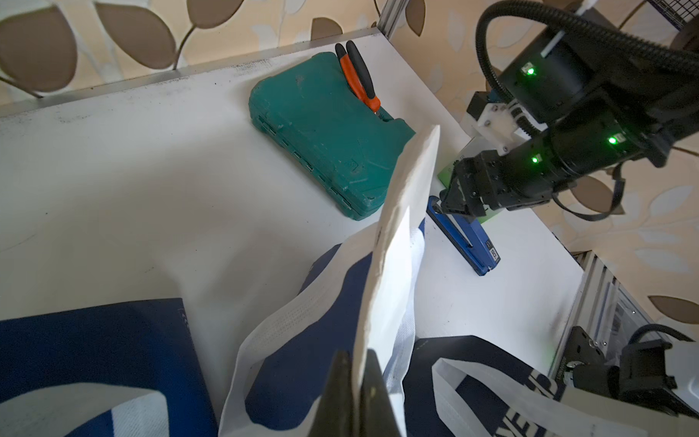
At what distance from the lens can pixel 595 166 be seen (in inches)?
9.03

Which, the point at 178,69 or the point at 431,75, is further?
the point at 431,75

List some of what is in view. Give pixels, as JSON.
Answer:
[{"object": "receipt", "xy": [398, 235]}]

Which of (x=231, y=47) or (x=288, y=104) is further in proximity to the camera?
(x=231, y=47)

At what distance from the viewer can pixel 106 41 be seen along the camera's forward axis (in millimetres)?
331

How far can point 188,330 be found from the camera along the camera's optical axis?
0.256 m

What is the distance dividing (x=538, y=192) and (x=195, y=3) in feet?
1.656

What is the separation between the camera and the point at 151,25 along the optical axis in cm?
34.8

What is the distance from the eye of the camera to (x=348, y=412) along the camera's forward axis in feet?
0.214

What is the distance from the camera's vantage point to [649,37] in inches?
15.54

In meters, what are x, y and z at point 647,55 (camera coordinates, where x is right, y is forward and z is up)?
(0.216, 0.179, 0.111)

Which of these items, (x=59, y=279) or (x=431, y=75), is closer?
(x=59, y=279)

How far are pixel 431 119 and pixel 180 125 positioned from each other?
1.553 feet

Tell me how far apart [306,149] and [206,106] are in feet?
0.545

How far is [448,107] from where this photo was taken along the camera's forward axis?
0.670 m

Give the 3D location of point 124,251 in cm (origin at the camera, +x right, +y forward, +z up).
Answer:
(-24.3, 28.3, -3.4)

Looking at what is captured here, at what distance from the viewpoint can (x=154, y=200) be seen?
12.34 inches

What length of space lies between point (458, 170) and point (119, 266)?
0.409 meters
